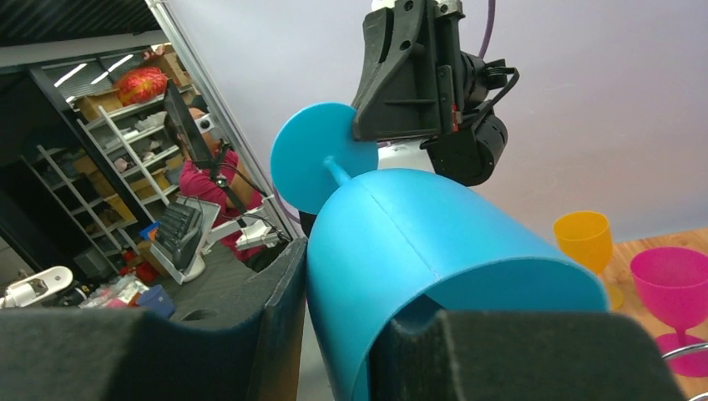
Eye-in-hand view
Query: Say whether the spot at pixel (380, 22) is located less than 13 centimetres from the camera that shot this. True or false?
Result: False.
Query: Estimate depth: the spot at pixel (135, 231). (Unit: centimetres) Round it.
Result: 430 centimetres.
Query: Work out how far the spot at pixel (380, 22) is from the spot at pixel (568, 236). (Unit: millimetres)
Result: 557 millimetres.
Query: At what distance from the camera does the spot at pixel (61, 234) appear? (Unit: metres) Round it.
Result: 4.00 metres.
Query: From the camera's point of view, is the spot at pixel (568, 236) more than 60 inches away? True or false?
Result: False.
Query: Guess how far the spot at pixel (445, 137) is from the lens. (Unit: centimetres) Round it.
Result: 36 centimetres.
